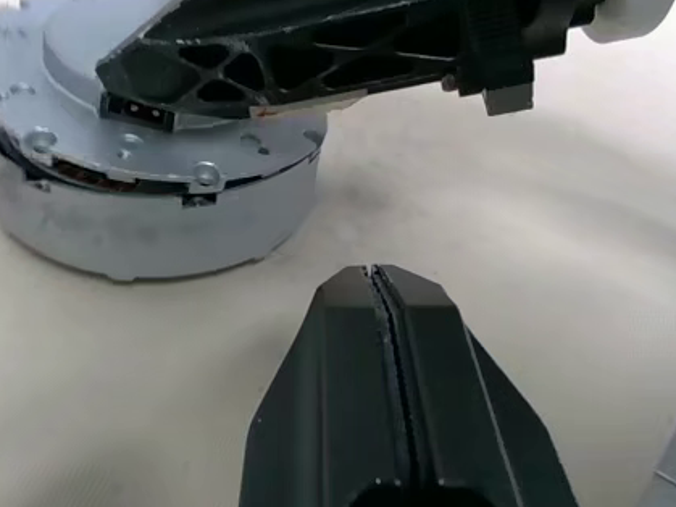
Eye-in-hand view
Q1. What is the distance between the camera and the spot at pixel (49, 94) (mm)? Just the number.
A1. 138

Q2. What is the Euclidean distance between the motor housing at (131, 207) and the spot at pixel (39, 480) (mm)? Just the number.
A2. 57

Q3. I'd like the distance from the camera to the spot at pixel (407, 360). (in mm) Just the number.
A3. 69

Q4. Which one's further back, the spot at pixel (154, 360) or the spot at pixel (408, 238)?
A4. spot at pixel (408, 238)

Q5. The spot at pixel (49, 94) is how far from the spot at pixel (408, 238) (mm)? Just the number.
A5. 100

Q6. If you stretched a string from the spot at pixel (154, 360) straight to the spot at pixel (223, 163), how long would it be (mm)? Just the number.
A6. 46

